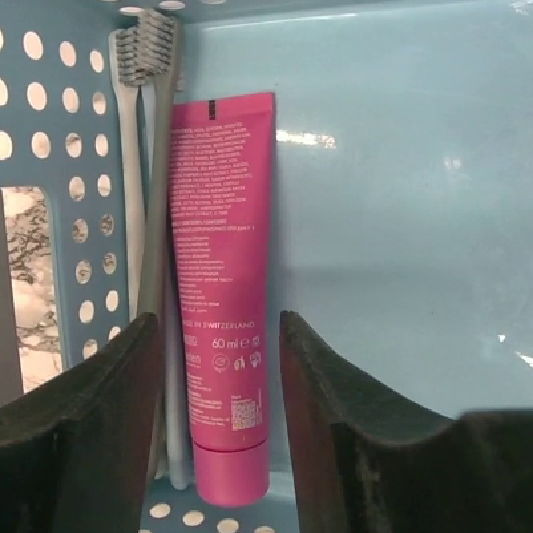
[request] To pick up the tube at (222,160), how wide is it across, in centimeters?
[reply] Somewhere near 3.1 centimeters.
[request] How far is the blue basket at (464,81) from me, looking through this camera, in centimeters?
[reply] 16.8 centimeters from the camera.
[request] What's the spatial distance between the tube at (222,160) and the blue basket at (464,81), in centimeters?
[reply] I'd say 8.5 centimeters.
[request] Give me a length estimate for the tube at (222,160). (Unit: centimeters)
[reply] Around 15.1 centimeters, longest side.
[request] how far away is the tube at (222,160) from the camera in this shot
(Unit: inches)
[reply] Approximately 7.4 inches.
